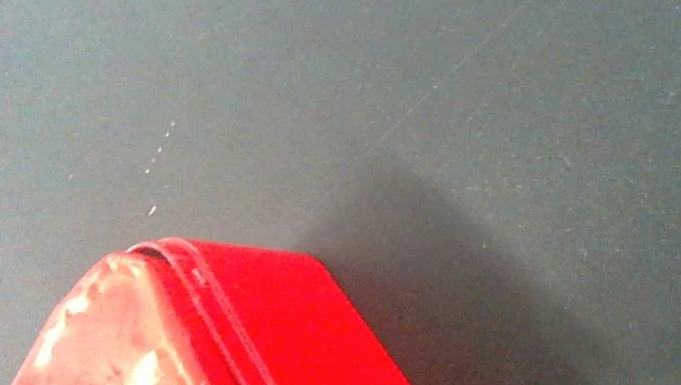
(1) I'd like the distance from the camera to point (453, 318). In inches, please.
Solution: From where the picture was taken, point (453, 318) is about 6.3in away.
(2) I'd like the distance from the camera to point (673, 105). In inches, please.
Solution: From where the picture was taken, point (673, 105) is about 5.1in away.
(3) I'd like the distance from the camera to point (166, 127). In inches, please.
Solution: From where the picture was taken, point (166, 127) is about 10.8in away.
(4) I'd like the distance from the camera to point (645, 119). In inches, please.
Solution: From where the picture was taken, point (645, 119) is about 5.3in away.
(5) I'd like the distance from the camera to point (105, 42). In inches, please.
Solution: From where the picture was taken, point (105, 42) is about 12.8in away.
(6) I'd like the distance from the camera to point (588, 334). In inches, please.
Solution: From where the picture was taken, point (588, 334) is about 5.3in away.
